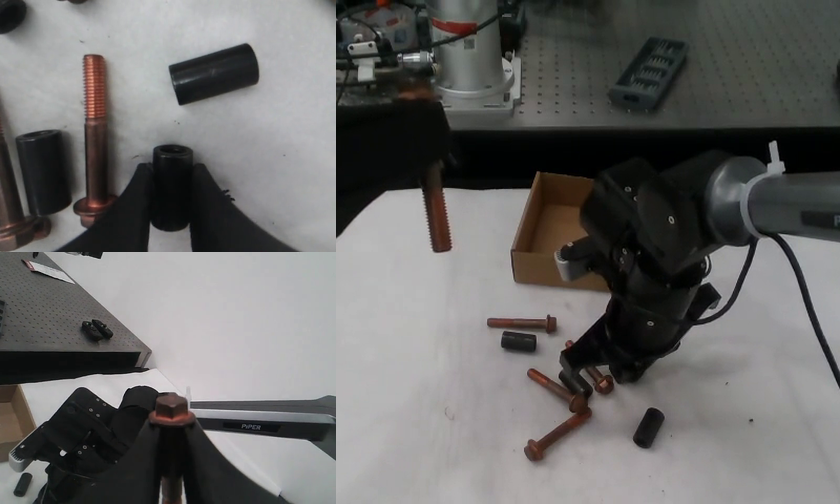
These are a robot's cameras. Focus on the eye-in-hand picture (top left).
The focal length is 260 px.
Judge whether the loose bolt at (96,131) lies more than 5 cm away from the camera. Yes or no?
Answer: yes
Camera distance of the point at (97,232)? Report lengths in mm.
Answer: Close to 67 mm.
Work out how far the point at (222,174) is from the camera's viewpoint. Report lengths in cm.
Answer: 13 cm.
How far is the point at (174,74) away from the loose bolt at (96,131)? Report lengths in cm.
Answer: 4 cm or so.
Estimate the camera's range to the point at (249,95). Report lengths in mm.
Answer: 123 mm.
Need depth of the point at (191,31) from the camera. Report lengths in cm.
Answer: Estimated at 12 cm.
